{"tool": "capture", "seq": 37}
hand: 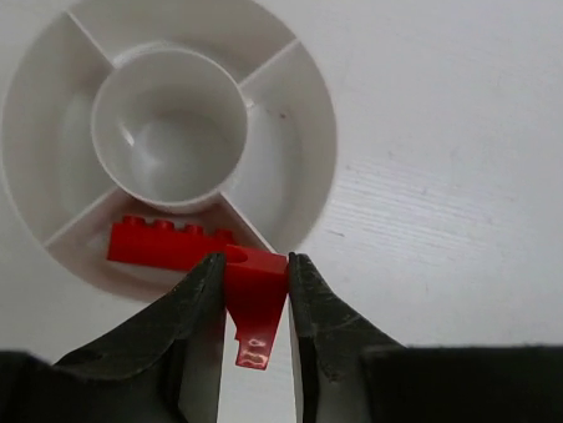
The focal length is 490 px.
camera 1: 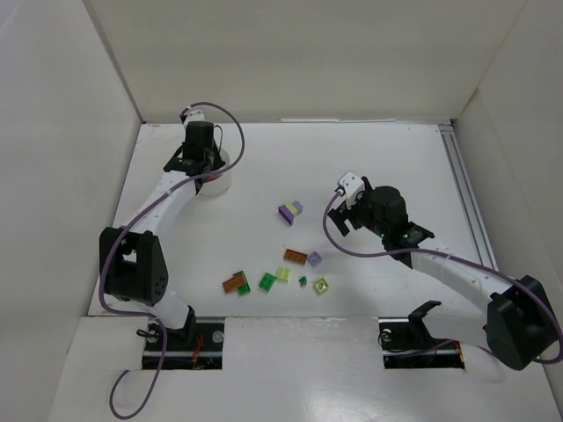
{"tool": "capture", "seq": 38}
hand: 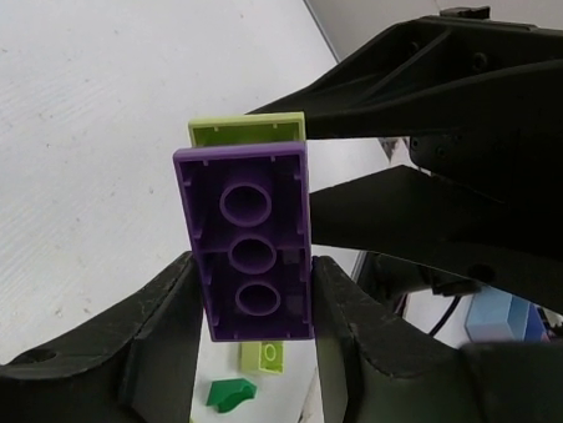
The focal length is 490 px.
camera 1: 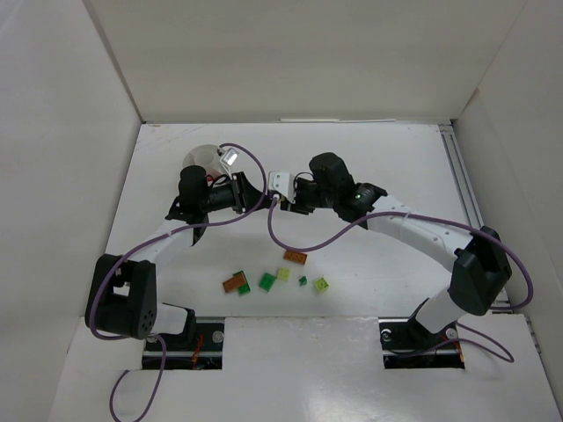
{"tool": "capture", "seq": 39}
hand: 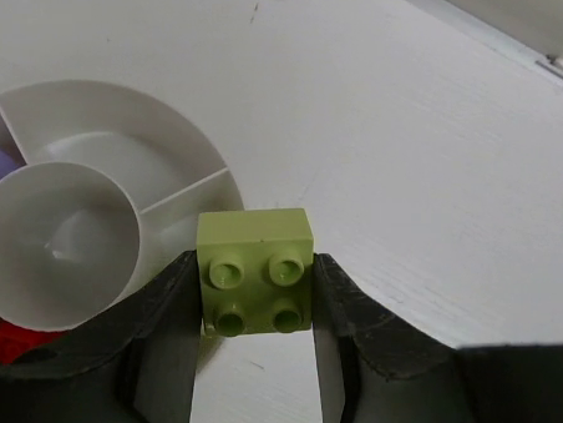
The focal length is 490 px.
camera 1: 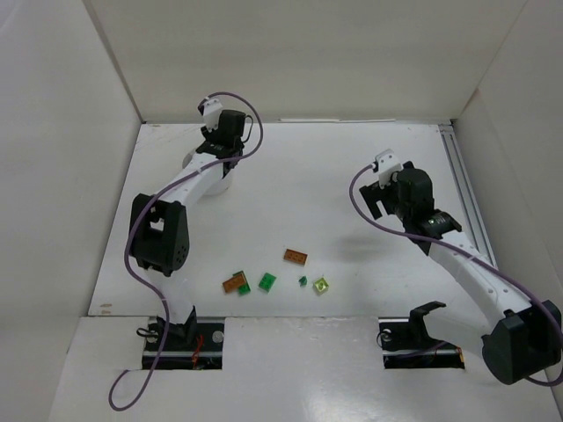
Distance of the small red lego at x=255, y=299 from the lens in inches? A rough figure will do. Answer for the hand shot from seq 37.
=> That's 6 inches.
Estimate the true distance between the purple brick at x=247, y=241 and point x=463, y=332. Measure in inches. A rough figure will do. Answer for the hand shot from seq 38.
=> About 31 inches.
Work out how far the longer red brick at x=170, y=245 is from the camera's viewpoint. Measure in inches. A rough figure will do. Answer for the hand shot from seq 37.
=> Maybe 9 inches.
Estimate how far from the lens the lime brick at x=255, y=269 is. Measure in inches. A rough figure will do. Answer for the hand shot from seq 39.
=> It's roughly 5 inches from the lens.
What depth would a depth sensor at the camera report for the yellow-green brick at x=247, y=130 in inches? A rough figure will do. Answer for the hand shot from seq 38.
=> The camera is 5 inches from the yellow-green brick at x=247, y=130.
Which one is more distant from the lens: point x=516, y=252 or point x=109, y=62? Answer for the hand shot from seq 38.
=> Point x=109, y=62 is the more distant one.
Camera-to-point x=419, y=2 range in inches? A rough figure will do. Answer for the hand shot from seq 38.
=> Around 28 inches.
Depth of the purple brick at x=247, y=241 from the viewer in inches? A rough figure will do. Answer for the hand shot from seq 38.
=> Around 5 inches.
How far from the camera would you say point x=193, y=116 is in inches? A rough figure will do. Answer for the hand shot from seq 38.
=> Point x=193, y=116 sits about 17 inches away.
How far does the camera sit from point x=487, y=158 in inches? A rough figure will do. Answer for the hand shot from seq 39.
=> Close to 13 inches.
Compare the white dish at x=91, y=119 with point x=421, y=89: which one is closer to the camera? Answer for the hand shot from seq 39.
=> It looks like the white dish at x=91, y=119 is nearer.
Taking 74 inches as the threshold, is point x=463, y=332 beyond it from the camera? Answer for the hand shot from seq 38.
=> No.
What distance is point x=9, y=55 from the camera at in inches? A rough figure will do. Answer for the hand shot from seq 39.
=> 12 inches, roughly.
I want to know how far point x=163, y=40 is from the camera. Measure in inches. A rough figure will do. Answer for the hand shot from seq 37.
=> Somewhere near 11 inches.
